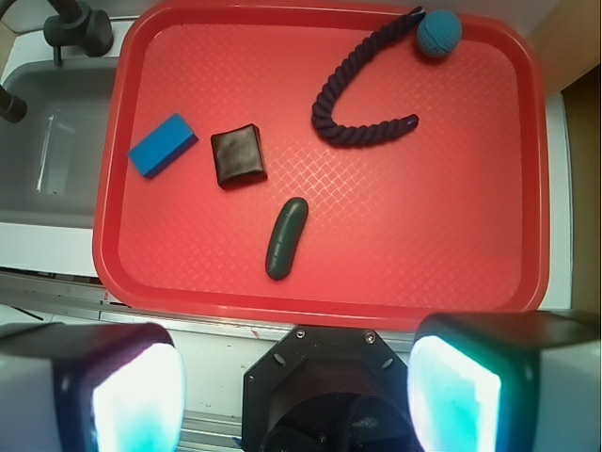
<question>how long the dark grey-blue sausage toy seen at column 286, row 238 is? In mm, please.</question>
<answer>74 mm</answer>
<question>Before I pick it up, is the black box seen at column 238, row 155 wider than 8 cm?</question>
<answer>no</answer>
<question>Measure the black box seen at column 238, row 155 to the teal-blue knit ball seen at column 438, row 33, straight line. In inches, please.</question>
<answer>9 in</answer>
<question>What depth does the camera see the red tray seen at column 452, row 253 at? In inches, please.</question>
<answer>11 in</answer>
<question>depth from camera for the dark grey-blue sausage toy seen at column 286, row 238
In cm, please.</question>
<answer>27 cm</answer>
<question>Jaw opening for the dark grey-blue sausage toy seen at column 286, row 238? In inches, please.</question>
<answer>1 in</answer>
